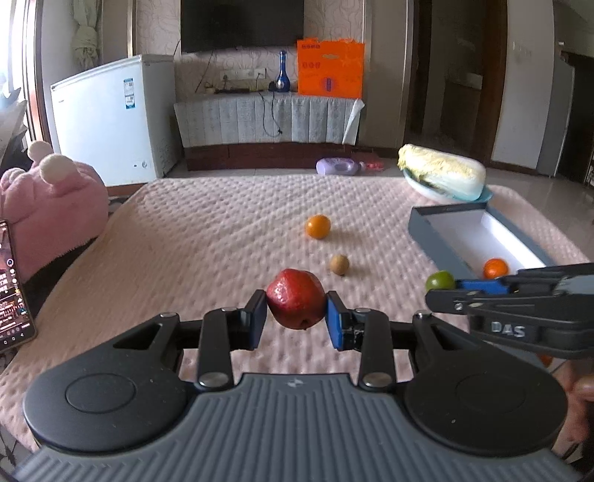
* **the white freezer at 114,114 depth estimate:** 52.8 inches
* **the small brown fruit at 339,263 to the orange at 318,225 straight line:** 3.0 inches
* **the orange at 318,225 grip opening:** 1.4 inches
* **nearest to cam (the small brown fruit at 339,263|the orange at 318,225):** the small brown fruit
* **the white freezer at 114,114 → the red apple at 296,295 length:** 71.7 inches
